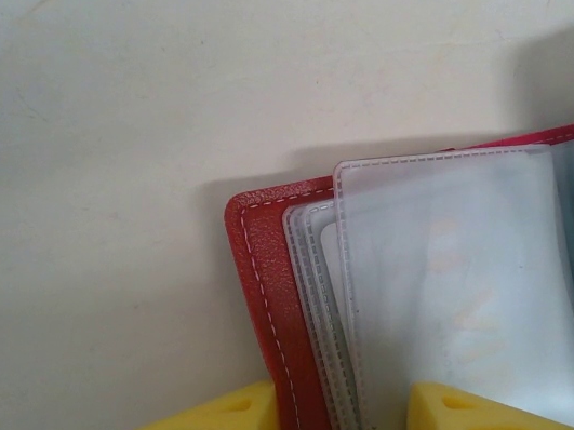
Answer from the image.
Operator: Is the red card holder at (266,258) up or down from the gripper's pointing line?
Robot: up
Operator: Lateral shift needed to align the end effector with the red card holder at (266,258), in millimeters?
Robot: 17 mm to the left
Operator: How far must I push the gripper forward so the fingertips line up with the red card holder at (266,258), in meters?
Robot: 0.010 m
